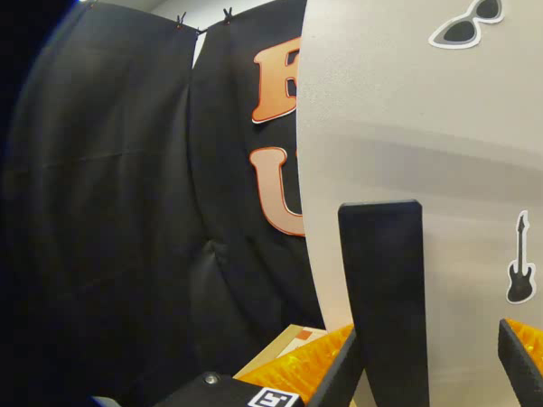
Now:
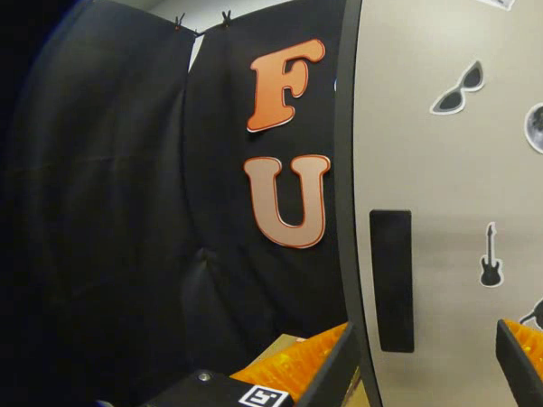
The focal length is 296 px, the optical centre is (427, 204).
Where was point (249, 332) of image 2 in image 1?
[257, 323]
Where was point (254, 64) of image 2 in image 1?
[257, 57]
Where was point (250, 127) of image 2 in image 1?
[255, 119]
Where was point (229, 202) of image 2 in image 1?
[236, 194]
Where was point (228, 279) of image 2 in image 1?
[237, 270]
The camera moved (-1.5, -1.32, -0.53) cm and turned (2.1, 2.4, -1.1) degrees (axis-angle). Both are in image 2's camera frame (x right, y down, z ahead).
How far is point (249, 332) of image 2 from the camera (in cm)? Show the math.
In image 1: (257, 323)
Lens distortion: too large to triangulate
Depth by eye ≈ 81.1 cm
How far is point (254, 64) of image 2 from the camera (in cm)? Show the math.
In image 1: (257, 57)
Lens distortion: too large to triangulate
Depth by eye ≈ 74.1 cm
